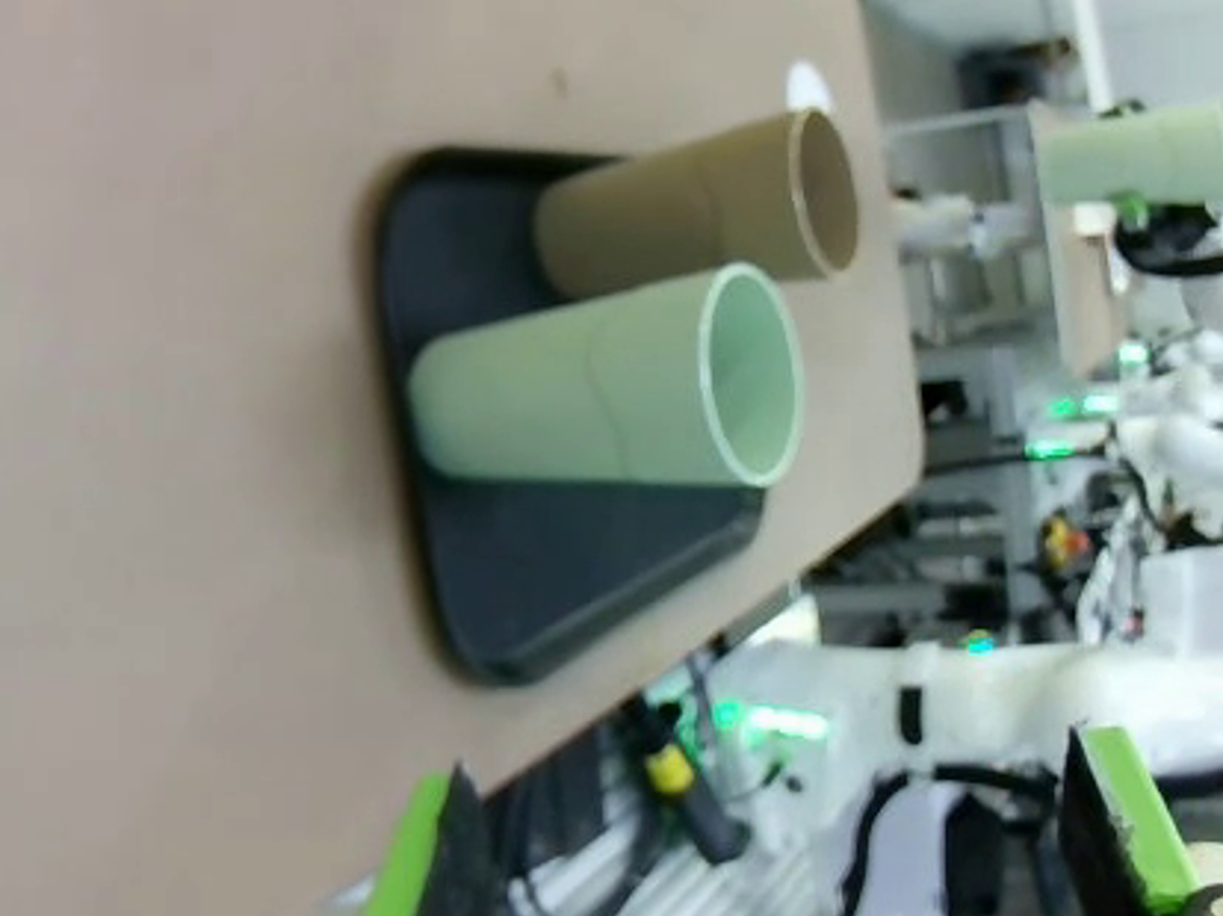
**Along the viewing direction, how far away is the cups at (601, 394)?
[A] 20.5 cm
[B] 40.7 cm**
B

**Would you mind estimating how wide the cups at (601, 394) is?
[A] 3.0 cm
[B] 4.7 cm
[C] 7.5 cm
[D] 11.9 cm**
C

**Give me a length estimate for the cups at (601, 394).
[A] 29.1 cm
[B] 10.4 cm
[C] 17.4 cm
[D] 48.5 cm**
C

